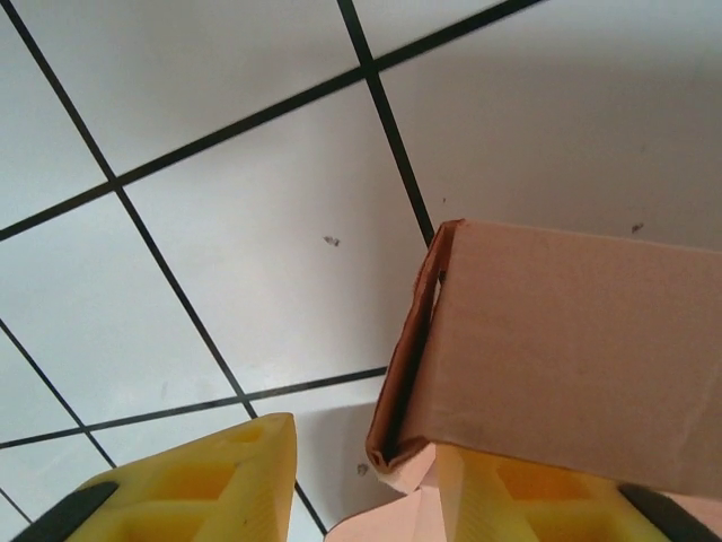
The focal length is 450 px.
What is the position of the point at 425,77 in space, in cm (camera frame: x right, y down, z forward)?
(1.9, -5.4, 12.3)

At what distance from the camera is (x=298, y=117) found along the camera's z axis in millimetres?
136

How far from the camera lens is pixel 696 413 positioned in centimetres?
6.2

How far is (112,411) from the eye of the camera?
216mm

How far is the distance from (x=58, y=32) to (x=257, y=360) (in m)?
0.13

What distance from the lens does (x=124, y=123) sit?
5.81 inches

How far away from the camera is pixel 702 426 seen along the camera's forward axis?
0.200 ft

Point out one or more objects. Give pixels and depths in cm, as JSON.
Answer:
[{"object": "box", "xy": [564, 340], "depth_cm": 6.8}]

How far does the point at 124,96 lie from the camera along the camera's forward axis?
0.471 feet

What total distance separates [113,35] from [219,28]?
0.117 feet

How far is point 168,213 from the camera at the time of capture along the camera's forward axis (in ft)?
0.52

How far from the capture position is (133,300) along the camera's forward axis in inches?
7.16

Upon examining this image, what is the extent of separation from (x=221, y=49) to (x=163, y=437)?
0.586 ft

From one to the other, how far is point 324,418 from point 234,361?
45 millimetres

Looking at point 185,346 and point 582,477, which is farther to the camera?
point 185,346

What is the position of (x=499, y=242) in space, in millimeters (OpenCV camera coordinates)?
(24, -5, 76)

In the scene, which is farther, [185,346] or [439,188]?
[185,346]
